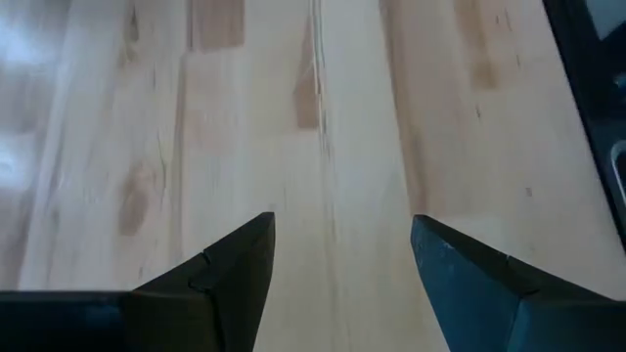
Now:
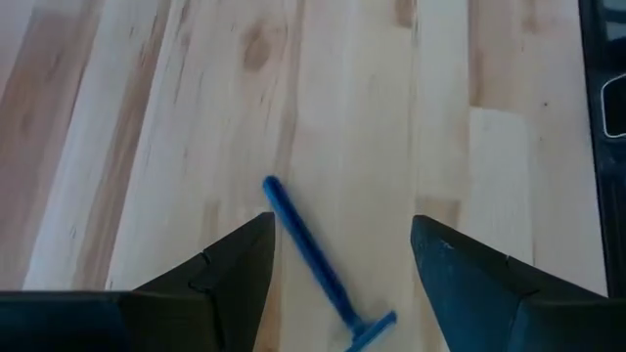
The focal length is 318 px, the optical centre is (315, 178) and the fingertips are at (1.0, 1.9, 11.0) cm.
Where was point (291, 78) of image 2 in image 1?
[174, 234]
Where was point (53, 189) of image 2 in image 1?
out of view
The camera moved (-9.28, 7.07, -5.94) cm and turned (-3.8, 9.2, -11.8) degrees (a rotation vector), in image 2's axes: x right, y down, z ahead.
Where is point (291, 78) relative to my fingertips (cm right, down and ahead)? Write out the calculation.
In image 1: (174, 234)
Lens distortion: small
With the camera's turn undone = (174, 234) rotated by (3.8, -9.2, 11.8) degrees = (102, 179)
Parallax in x = 102 - 291 = -189 px
Pixels from centre = 102 - 315 = -213 px
Depth = (focal length · move right - pixels from centre · move ahead) / parallax = (318 · (-9.28) - (-213) · (-5.94)) / (-189) = (-2951.04 - 1265.22) / (-189) = -4216.26 / (-189) = 22.3 cm
Right of the camera = (x - centre x) · depth / focal length = (291 - 315) · 22.3 / 318 = -1.7 cm
Down from the camera = (y - centre y) · depth / focal length = (78 - 178) · 22.3 / 318 = -7.0 cm
Offset = (right, down, depth) - fingertips = (-1.7, -7.0, 22.3) - (1.0, 1.9, 11.0) = (-2.7, -8.9, 11.3) cm
If I closed now, would that point be between the fingertips? no
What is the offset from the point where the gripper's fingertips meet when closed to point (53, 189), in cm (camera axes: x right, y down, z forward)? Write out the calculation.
In image 1: out of view, so can't triangulate
Estimated depth ≈ 19.2 cm
Right of the camera ≈ -16.1 cm
Down from the camera ≈ 0.6 cm
Offset = (right, down, depth) - fingertips = (-16.1, 0.6, 19.2) - (1.0, 1.9, 11.0) = (-17.1, -1.3, 8.2) cm
If I closed now, would that point be between the fingertips? no
